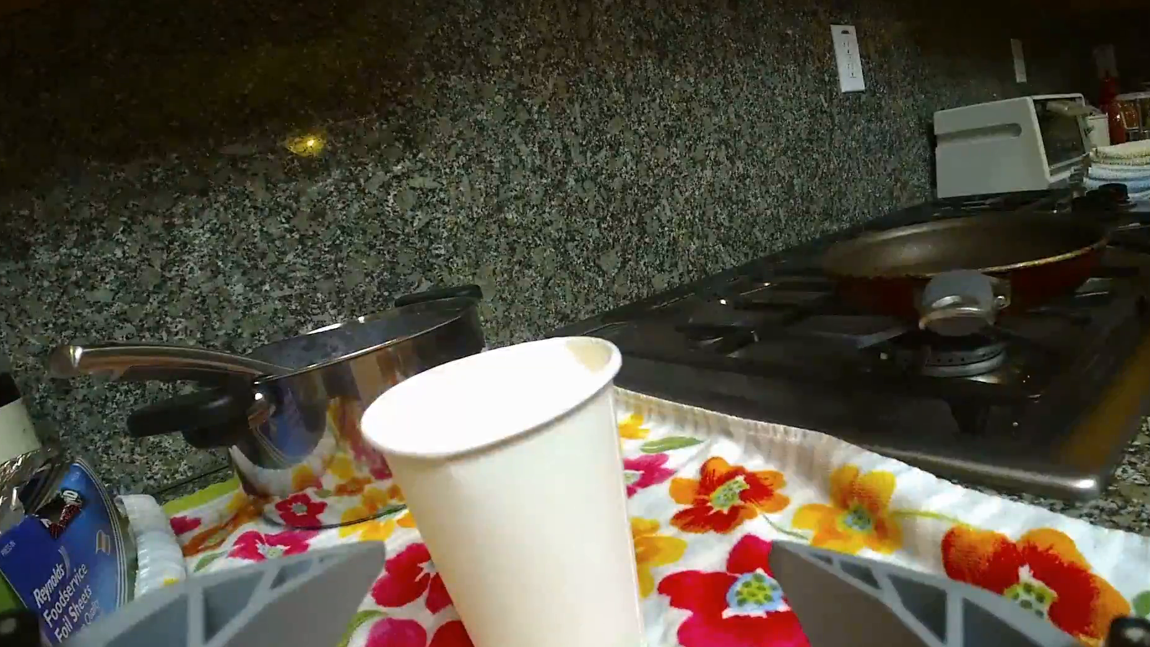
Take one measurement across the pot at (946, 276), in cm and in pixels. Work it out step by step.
True size ≈ 16.2 cm
Edges: (843, 295), (1101, 251)
Apparent size = √((1101 - 843)² + (295 - 251)²) = 262 px
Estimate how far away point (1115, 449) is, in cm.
24.3
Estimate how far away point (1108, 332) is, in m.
0.306
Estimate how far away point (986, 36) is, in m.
1.220
